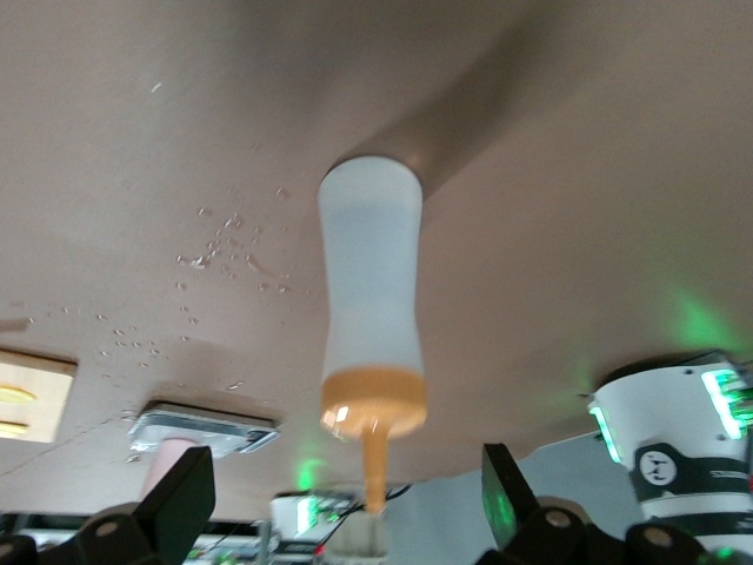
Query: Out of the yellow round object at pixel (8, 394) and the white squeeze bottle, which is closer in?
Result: The white squeeze bottle
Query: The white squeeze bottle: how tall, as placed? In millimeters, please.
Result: 183 mm
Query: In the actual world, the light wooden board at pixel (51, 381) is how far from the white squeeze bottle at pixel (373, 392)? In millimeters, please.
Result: 509 mm
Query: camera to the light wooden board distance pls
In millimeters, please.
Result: 537 mm
